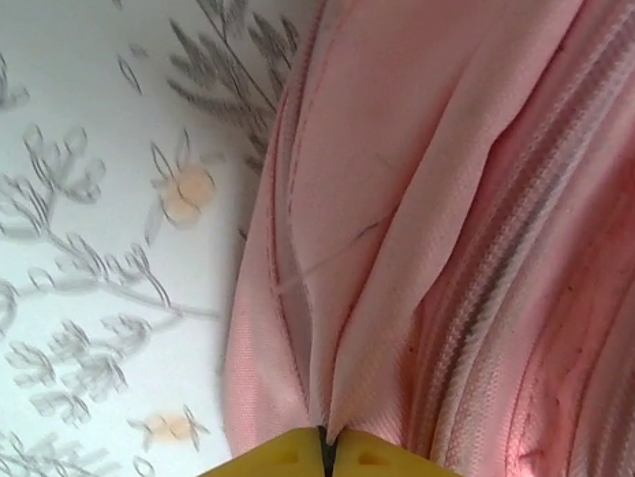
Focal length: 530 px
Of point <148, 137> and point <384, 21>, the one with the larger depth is point <148, 137>.
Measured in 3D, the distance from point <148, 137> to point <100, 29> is 2.8 cm.
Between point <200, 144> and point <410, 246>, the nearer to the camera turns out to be point <410, 246>.
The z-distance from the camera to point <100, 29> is 12.9 cm.
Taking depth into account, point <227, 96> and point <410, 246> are 7.9 cm apart.
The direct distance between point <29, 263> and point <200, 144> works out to 5.4 cm.
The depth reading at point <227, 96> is 14.7 cm.
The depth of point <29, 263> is 13.7 cm.
